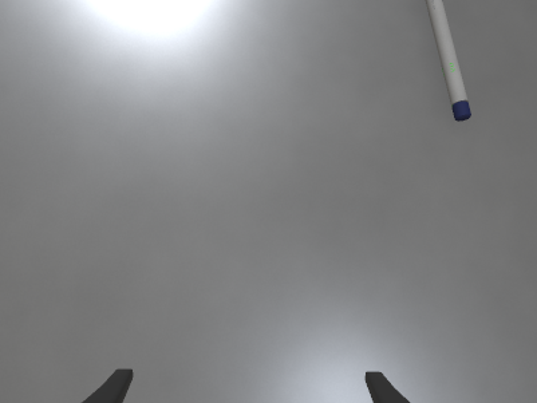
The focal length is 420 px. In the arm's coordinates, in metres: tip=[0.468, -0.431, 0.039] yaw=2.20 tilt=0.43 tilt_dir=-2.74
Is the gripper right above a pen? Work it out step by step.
Pen: pixel (446, 51)
Spot straight below the gripper: (237, 349)
Error right in the image ≈ 0.105 m
Error up in the image ≈ 0.150 m
Image right, in the arm's axes = (cos(yaw), sin(yaw)) = (cos(2.20), sin(2.20)) = (-0.589, 0.808)
Image up, in the arm's axes = (-sin(yaw), cos(yaw)) = (-0.808, -0.589)
Move = error right × image right + error up × image up = 0.105 × (-0.589, 0.808) + 0.150 × (-0.808, -0.589) = (-0.183, -0.004) m
Target = tip + move = (0.468, -0.431) + (-0.183, -0.004) = (0.285, -0.435) m
Length of the move = √((-0.183)² + (-0.004)²) = 0.183 m
Lined up (within 0.02 m)? 0.183 ≥ 0.02, so no
